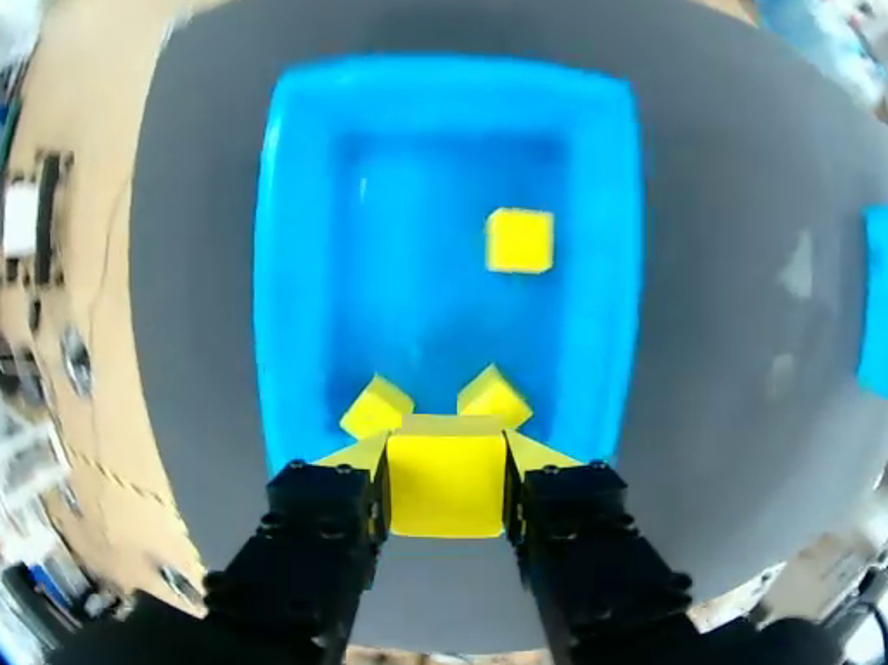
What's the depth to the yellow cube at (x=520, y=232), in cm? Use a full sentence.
The yellow cube at (x=520, y=232) sits 17.5 centimeters from the camera.
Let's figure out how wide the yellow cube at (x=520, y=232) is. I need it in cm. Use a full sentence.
Side to side, the width of the yellow cube at (x=520, y=232) is about 3.3 centimeters.
